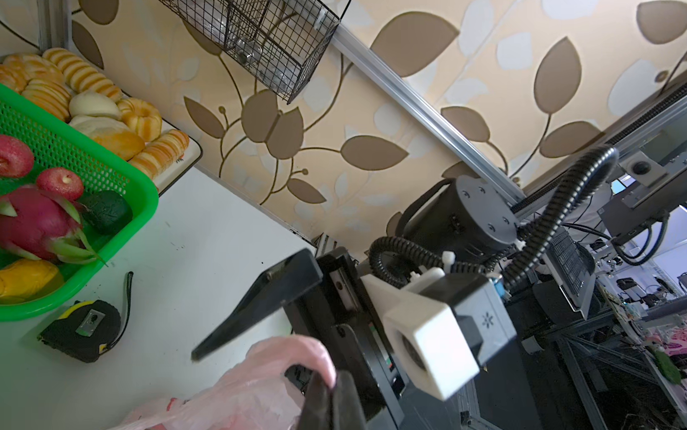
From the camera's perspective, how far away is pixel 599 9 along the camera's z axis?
1.524ft

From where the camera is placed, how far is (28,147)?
427 millimetres

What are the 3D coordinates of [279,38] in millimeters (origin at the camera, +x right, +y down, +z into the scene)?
(-119, -302, 525)

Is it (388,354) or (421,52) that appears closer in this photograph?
(388,354)

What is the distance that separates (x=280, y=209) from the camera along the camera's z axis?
791 millimetres

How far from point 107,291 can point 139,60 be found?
0.482m

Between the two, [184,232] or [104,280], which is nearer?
[104,280]

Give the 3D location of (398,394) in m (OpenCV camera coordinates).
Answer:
(0.036, 0.110, 0.180)

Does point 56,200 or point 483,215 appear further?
point 56,200

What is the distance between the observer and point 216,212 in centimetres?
62.9

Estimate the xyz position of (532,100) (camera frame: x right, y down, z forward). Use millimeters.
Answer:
(351, -198, 545)

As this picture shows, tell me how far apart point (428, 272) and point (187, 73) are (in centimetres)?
68.8

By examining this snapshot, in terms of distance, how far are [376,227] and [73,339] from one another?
2.058 ft

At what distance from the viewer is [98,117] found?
0.524m

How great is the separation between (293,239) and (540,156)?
0.576 m

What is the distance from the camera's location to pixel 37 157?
44.7 cm

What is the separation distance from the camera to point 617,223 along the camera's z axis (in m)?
0.535

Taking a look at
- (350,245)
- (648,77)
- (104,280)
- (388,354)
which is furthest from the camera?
(350,245)

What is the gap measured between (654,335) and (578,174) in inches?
130.06

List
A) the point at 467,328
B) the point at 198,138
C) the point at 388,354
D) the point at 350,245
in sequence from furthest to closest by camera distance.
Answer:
the point at 350,245
the point at 198,138
the point at 388,354
the point at 467,328

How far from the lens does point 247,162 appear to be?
2.364ft

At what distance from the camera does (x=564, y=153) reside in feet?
1.934

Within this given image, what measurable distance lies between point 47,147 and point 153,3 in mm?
324
